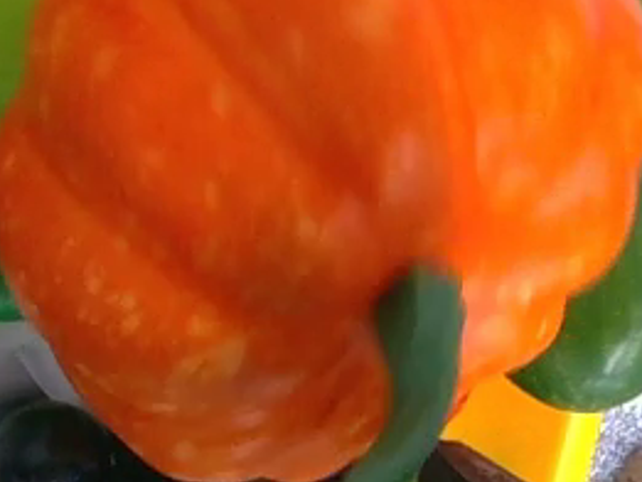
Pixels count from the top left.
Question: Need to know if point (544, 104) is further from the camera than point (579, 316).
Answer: no

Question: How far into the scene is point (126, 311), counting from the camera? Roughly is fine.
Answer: roughly 11 centimetres

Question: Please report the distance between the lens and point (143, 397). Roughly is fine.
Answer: roughly 11 centimetres

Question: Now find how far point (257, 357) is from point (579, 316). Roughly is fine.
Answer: roughly 8 centimetres

